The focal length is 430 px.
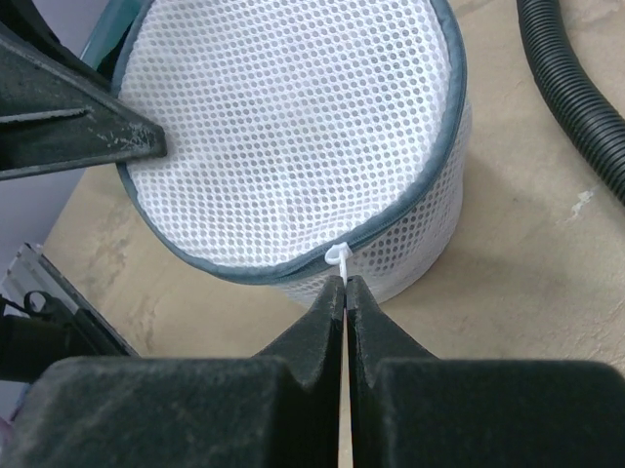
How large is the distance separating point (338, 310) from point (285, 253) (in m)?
0.06

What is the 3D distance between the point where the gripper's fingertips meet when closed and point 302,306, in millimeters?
165

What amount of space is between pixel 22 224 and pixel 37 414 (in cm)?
76.8

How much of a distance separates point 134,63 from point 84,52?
53.8cm

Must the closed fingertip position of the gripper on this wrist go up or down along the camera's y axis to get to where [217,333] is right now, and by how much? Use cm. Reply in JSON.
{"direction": "down", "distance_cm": 6.4}

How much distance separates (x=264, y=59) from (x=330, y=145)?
52 millimetres

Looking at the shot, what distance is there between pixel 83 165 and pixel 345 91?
0.394 feet

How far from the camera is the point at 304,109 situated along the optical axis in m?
0.18

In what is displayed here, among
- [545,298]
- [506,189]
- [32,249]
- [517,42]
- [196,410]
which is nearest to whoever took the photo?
[196,410]

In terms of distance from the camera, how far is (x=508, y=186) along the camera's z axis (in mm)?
243

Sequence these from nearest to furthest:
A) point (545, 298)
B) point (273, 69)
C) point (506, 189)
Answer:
point (273, 69), point (545, 298), point (506, 189)

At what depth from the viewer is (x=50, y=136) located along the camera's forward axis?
0.632 ft

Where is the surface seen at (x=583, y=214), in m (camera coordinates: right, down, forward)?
(0.143, -0.010, 0.212)

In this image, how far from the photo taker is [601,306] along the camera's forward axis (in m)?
0.19

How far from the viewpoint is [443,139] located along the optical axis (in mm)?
155

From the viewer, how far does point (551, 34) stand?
0.24 meters

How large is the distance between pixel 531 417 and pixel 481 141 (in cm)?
26.5

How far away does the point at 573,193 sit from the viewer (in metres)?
0.22

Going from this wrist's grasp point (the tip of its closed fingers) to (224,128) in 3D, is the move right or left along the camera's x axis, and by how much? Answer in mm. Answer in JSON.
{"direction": "left", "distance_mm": 51}

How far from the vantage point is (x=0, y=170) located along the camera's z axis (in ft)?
0.63

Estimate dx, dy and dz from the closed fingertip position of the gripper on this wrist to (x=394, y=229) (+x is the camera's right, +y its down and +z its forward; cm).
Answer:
(2.1, -1.9, 2.1)

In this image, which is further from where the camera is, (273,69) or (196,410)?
(273,69)

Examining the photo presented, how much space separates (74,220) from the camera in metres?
0.62

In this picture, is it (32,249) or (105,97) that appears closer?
(105,97)

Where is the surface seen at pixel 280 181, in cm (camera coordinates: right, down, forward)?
(-1.3, -2.1, 17.7)

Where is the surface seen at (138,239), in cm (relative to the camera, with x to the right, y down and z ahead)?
(-19.4, 0.6, 49.2)

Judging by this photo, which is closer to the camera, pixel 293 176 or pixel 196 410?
pixel 196 410
